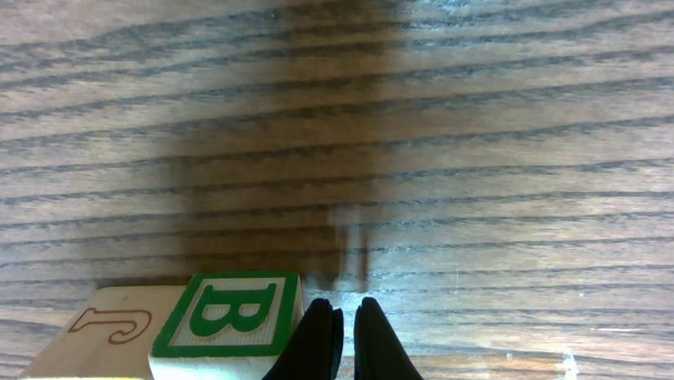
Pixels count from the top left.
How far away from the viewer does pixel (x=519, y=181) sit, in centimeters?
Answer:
8.9 centimeters
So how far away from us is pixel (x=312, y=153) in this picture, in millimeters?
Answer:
87 millimeters
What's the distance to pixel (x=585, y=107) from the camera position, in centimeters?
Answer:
8.2 centimeters
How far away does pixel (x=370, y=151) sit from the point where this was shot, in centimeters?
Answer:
8.6 centimeters
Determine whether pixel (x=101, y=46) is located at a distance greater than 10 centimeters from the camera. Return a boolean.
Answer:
false
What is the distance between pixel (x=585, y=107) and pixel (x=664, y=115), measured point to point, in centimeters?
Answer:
1.9 centimeters
